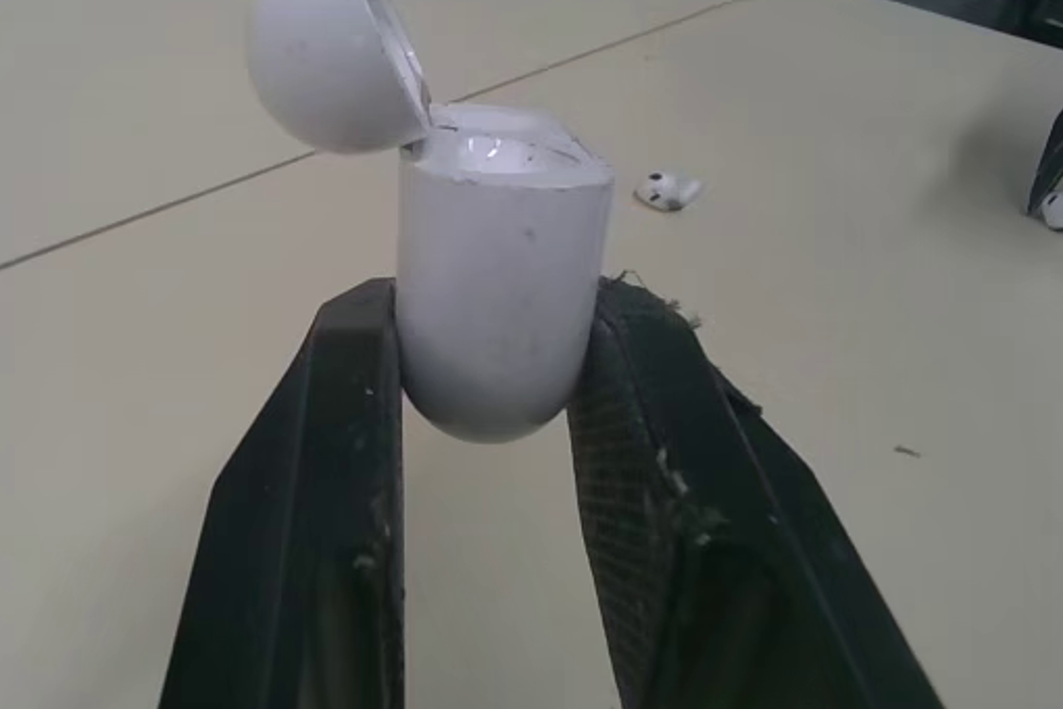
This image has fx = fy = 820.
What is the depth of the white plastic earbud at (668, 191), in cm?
31.9
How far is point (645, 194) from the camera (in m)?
0.318
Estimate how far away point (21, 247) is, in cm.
25.2
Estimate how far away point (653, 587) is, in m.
0.064
